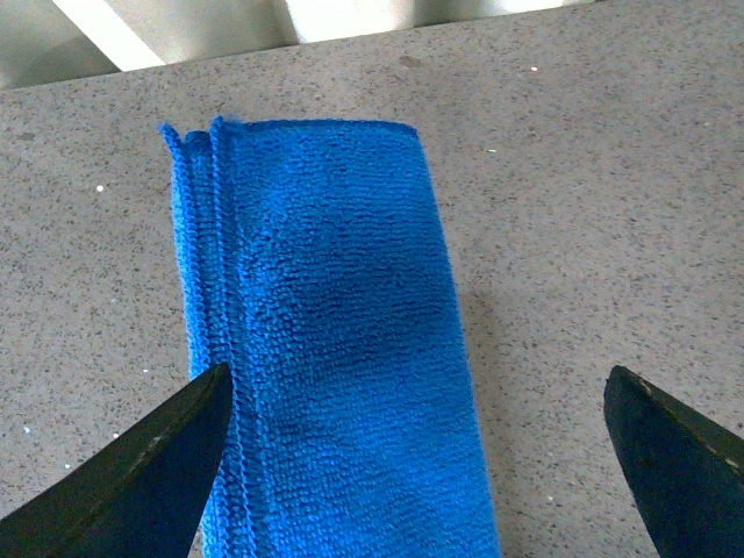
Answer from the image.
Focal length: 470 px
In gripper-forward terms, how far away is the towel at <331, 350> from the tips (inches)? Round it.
Still 1 inch.
